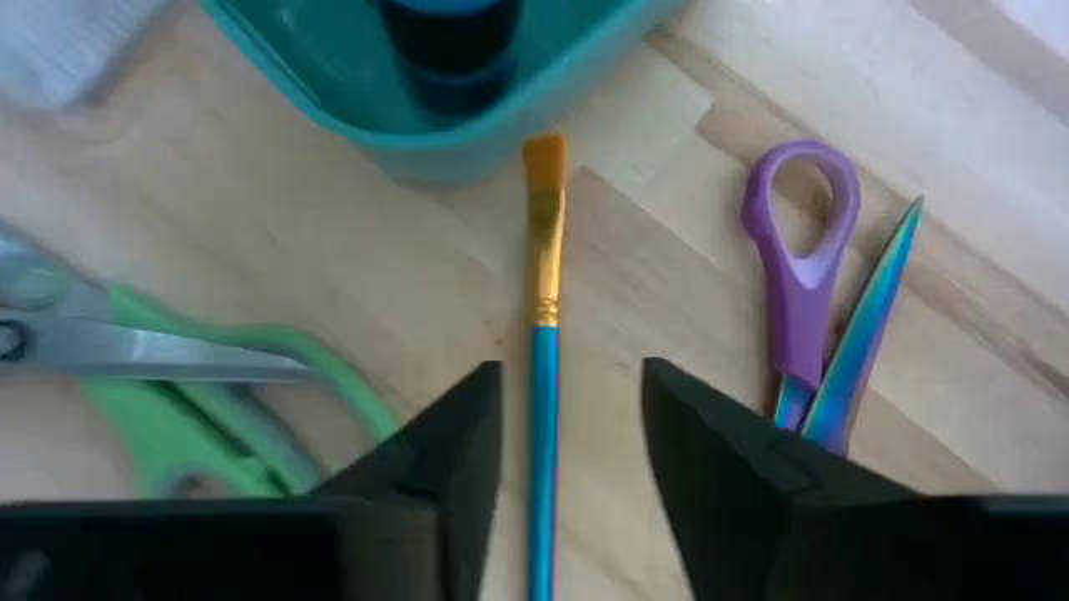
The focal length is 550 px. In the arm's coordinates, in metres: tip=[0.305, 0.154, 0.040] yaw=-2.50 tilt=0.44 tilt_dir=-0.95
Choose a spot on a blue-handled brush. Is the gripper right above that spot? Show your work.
Blue-handled brush: pixel (543, 358)
Going straight down, the gripper lands at: (565, 372)
Offset right in the picture: about -0.007 m
Offset up in the picture: about 0.004 m
Picture right, in the arm's axes = (cos(yaw), sin(yaw)) = (cos(-2.50), sin(-2.50)) = (-0.801, -0.598)
Picture up, in the arm's axes = (-sin(yaw), cos(yaw)) = (0.598, -0.801)
Move = offset right * picture right + offset up * picture up = -0.007 * (-0.801, -0.598) + 0.004 * (0.598, -0.801) = (0.008, 0.001) m
Goal = tip + move = (0.305, 0.154) + (0.008, 0.001) = (0.313, 0.155) m
Distance to move = sqrt(0.008^2 + 0.001^2) = 0.008 m
Lined up (within 0.02 m)? 0.008 < 0.02, so yes
